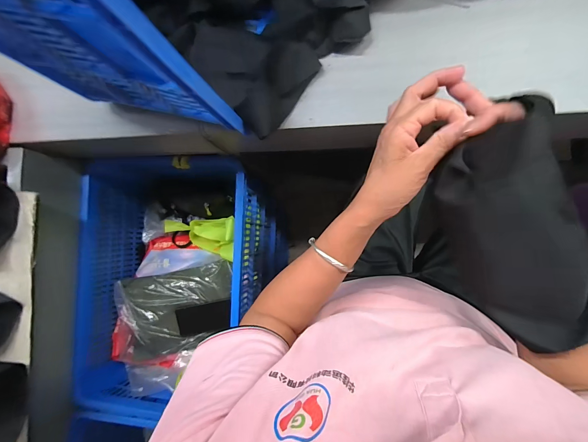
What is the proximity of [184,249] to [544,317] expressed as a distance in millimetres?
797

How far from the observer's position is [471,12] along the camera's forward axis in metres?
0.59

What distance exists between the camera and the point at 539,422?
8.12 inches

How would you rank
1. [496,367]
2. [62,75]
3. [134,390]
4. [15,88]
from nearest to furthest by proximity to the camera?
[496,367]
[62,75]
[15,88]
[134,390]

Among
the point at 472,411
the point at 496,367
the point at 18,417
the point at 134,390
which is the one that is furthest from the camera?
the point at 134,390

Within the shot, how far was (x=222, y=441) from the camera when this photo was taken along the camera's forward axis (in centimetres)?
17.8

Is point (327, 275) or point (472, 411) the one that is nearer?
point (472, 411)

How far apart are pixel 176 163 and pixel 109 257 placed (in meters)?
0.34

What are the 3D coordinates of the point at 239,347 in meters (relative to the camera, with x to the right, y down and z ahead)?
(-0.056, 0.132, 0.291)

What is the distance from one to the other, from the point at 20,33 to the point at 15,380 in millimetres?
577

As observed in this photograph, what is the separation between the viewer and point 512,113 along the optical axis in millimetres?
242

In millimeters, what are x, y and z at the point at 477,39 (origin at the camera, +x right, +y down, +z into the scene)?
(383, -377, 611)

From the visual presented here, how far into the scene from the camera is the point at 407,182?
27.6 centimetres

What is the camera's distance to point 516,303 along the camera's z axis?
288 millimetres

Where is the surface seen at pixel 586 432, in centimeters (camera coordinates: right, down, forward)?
(21.2, 15.4, 19.9)

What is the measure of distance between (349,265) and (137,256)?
2.433 feet

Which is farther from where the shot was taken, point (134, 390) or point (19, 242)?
point (134, 390)

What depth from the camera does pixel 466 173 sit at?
262mm

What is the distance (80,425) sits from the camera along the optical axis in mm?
633

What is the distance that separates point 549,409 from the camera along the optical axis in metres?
0.22

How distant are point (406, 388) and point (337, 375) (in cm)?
6.2

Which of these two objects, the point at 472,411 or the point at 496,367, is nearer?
the point at 472,411

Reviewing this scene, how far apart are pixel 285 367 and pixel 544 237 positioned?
25.8 centimetres
